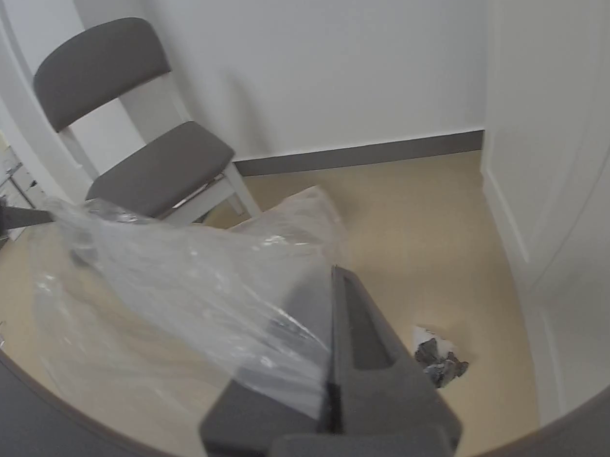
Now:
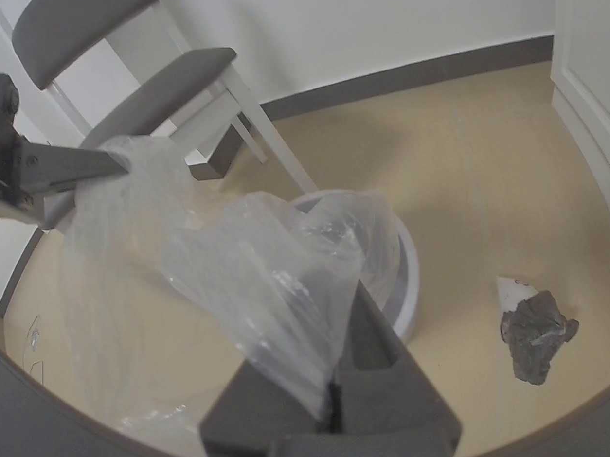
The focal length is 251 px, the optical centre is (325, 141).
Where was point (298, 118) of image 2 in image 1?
[271, 177]
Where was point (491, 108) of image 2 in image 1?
[431, 188]
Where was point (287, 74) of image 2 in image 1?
[266, 139]
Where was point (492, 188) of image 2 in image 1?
[420, 257]
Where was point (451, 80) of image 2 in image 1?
[403, 160]
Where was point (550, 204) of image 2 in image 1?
[464, 273]
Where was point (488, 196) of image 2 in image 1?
[416, 263]
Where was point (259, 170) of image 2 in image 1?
[233, 221]
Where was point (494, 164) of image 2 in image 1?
[425, 237]
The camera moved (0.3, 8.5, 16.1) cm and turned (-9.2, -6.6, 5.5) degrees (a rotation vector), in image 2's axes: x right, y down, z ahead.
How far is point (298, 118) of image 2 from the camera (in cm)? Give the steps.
Same point in image 1: (271, 177)
Lens distortion: small
Corrected for the turn = (271, 177) rotated by (9.2, 6.6, -5.5) degrees = (303, 140)
Parallax in y = 140 - 118 = 22 px
Pixels from centre = 140 - 141 = -1 px
Depth = (focal length * move down - pixels from centre * move ahead) / parallax = (251 * 8.5 - (-1) * 16.1) / 22 = (2133.5 - (-16.1)) / 22 = 2149.6 / 22 = 97.7 cm
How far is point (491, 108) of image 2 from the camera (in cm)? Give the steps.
Same point in image 1: (431, 188)
Lens distortion: too large to triangulate
Depth ~ 61.5 cm
